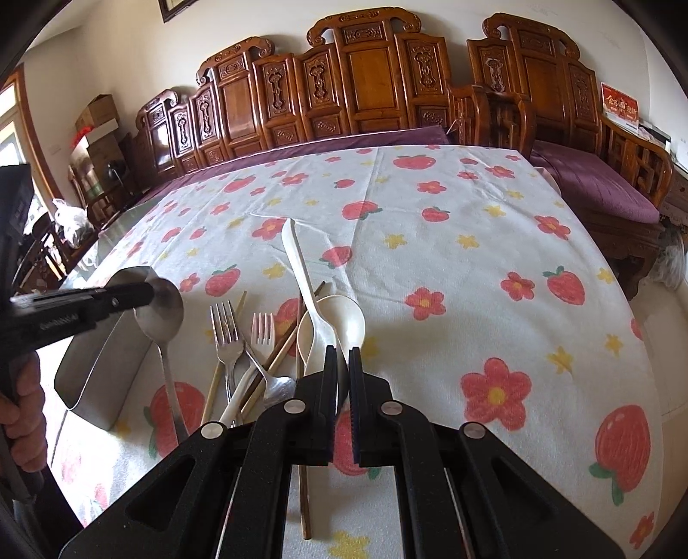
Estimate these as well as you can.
> What's the 3D distance the spot at x=514, y=225 to the spot at x=376, y=135? [mm]
882 mm.
> Which lies at the greater depth: the spot at x=376, y=129 or the spot at x=514, y=225?
The spot at x=376, y=129.
> closest to cam between the spot at x=406, y=356 and the spot at x=216, y=84?
The spot at x=406, y=356.
> Tell me the distance from the viewpoint to the spot at x=528, y=455. [mm]
115 mm.
> For this image, determine the depth of the spot at x=438, y=139. [mm]
806 mm.
> distance the spot at x=216, y=84 and the spot at x=376, y=129
[mm]
942 mm.
